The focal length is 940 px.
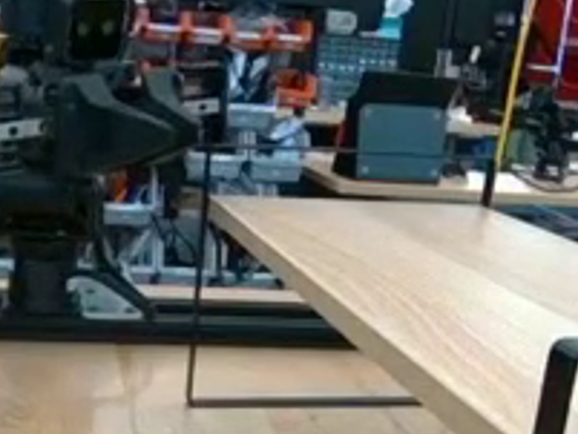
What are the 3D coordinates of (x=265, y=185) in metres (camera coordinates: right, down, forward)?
(-0.066, -0.074, 2.365)

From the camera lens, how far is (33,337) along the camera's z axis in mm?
726

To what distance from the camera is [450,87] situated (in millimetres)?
2451

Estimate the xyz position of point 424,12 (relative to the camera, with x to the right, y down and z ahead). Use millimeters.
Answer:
(649, -1004, 4939)

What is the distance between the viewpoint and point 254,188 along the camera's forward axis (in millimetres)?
2347

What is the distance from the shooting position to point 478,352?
0.34 metres

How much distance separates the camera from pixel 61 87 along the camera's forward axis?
56.1cm

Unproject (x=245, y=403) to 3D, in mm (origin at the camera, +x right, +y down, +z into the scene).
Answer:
(-31, 132, 644)

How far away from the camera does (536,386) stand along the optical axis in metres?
0.31

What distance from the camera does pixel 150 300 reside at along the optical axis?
0.80 m

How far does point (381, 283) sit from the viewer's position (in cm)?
42.5

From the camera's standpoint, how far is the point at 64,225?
72.5 cm

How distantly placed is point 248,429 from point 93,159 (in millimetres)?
204

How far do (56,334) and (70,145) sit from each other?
221 mm
